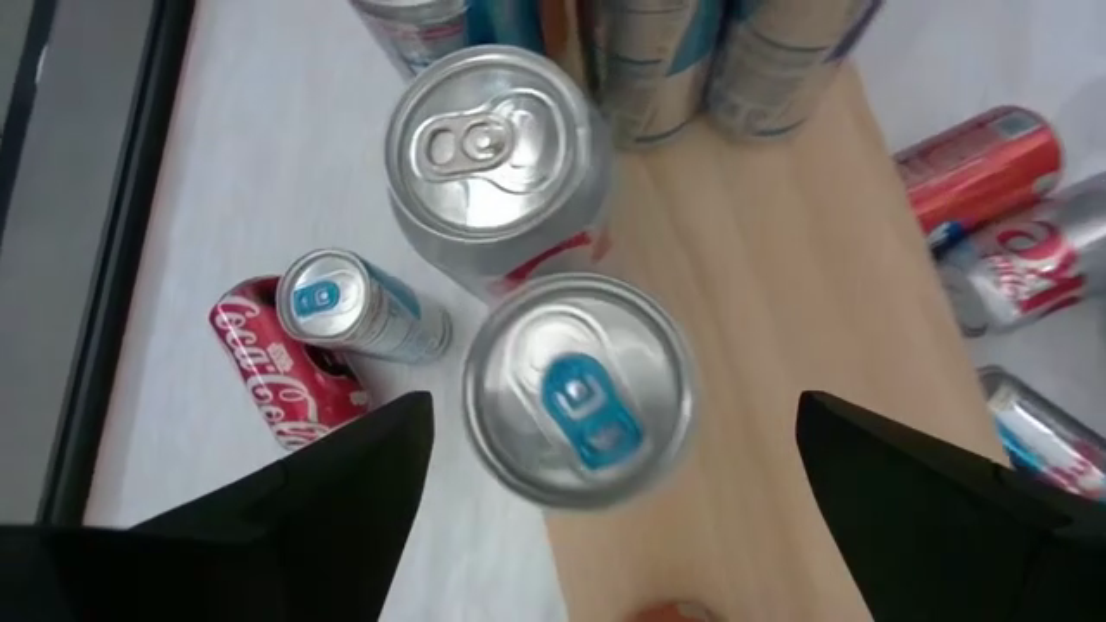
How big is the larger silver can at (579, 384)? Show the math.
True span ≈ 5.1 cm
Edges: (579, 273), (579, 508)
Span in the image = 508 − 273 = 235 px
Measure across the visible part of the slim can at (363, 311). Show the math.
True span ≈ 4.7 cm
Edges: (355, 351), (374, 267)
Span in the image = √((374 − 355)² + (351 − 267)²) = 86 px
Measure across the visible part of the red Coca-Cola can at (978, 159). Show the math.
True span ≈ 6.3 cm
Edges: (961, 124), (1006, 215)
Span in the image = √((1006 − 961)² + (215 − 124)²) = 102 px
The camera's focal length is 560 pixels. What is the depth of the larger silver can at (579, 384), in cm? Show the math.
Distance from the camera = focal length × true span / span in the image = 560 × 5.1 / 235 = 12.2 cm
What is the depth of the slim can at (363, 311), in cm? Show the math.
Distance from the camera = focal length × true span / span in the image = 560 × 4.7 / 86 = 30.6 cm
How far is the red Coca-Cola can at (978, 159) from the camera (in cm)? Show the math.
Distance from the camera = focal length × true span / span in the image = 560 × 6.3 / 102 = 34.6 cm
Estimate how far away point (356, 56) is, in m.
0.455
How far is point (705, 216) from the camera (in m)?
0.258
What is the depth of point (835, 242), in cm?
25.0
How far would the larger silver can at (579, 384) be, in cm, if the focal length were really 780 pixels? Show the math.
Distance from the camera = focal length × true span / span in the image = 780 × 5.1 / 235 = 16.9 cm
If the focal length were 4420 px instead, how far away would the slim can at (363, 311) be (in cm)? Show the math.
Distance from the camera = focal length × true span / span in the image = 4420 × 4.7 / 86 = 241.6 cm
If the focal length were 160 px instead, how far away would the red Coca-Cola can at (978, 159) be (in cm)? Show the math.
Distance from the camera = focal length × true span / span in the image = 160 × 6.3 / 102 = 9.9 cm
